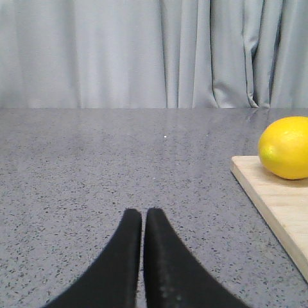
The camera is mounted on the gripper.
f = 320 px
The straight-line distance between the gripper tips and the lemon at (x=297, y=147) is 23.8 cm.
